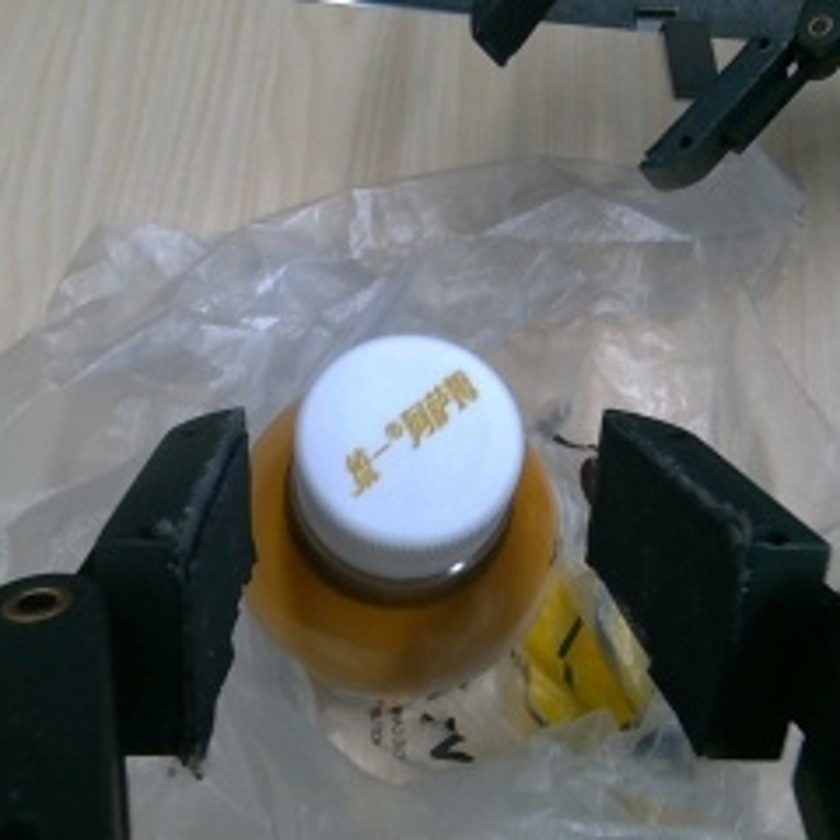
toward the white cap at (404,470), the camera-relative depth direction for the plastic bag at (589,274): closer
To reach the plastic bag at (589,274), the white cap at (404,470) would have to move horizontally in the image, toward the right.
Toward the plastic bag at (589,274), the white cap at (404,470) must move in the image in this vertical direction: up.
